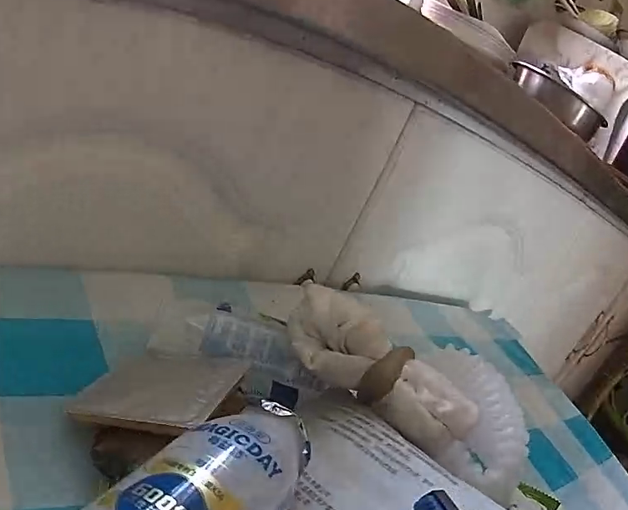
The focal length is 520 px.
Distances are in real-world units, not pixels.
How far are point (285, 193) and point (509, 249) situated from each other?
32.9 centimetres

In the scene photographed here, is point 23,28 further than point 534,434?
No

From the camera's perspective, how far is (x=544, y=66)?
1019mm

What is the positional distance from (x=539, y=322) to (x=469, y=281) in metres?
0.289

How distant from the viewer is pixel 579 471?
359mm

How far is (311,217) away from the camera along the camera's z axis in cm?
37.6

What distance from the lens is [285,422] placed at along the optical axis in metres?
0.158

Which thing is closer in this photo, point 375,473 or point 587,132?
point 375,473

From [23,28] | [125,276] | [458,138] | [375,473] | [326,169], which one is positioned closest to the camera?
[375,473]

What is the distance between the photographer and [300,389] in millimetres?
237

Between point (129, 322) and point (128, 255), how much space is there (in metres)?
0.060

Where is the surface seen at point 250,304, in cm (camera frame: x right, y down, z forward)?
(-4.2, 3.3, 33.7)

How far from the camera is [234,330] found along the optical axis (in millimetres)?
232

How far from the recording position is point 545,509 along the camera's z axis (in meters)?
0.258

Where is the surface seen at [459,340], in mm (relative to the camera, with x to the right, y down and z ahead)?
(135, 73, 452)

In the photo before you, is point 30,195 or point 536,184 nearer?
point 30,195

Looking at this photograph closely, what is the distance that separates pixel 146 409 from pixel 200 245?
17.3cm

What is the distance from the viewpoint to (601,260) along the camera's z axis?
776 mm

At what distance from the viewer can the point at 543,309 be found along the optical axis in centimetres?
74.1

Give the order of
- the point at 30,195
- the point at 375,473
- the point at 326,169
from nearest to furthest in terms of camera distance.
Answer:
the point at 375,473 < the point at 30,195 < the point at 326,169

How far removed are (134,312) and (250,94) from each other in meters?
0.144

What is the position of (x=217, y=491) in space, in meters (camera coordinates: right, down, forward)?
(-0.024, 0.060, 0.120)

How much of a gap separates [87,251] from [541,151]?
0.398 m
